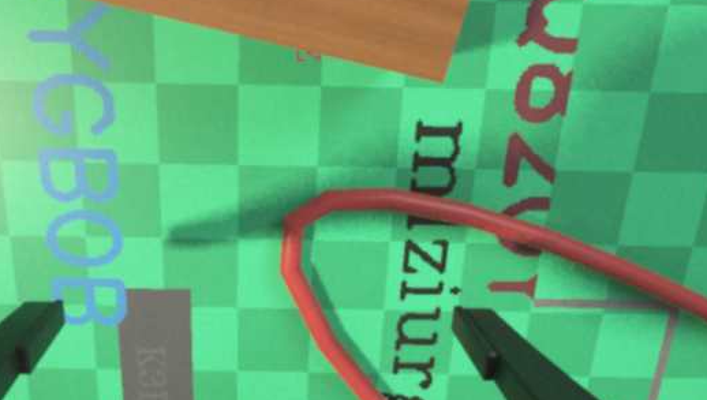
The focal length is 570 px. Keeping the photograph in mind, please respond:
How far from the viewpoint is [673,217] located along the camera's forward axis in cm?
17.8

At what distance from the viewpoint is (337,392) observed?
0.592ft

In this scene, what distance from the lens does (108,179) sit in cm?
15.0

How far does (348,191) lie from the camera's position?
0.16m

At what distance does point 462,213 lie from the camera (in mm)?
161

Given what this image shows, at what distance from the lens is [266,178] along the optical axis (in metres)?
0.16

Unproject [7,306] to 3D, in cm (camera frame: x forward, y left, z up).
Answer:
(15.6, 10.3, -3.2)

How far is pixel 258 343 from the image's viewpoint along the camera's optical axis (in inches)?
6.75

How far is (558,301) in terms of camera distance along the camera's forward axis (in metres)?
0.18

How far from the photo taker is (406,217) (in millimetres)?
166
